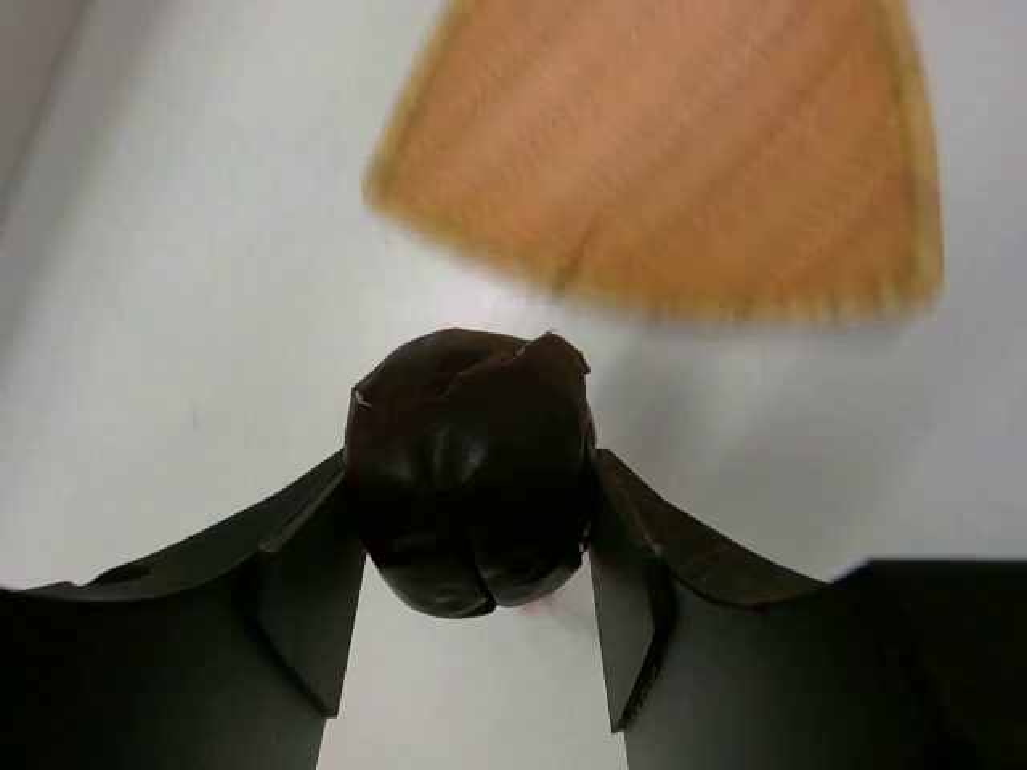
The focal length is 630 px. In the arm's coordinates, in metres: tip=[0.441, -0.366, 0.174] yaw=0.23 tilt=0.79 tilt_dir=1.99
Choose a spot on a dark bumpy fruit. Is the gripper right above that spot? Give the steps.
Dark bumpy fruit: pixel (469, 469)
Where the gripper would land: (478, 461)
Gap right in the picture ≈ 0.008 m
Gap up in the picture ≈ 0.008 m
Picture right, in the arm's axes = (cos(yaw), sin(yaw)) = (cos(0.23), sin(0.23)) = (0.974, 0.228)
Picture up, in the arm's axes = (-sin(yaw), cos(yaw)) = (-0.228, 0.974)
Move = gap right × picture right + gap up × picture up = 0.008 × (0.974, 0.228) + 0.008 × (-0.228, 0.974) = (0.006, 0.010) m
New position = tip + move = (0.441, -0.366) + (0.006, 0.010) = (0.447, -0.356) m
Distance to move = √(0.006² + 0.010²) = 0.012 m
Lined up (within 0.02 m)? 0.012 < 0.02, so yes
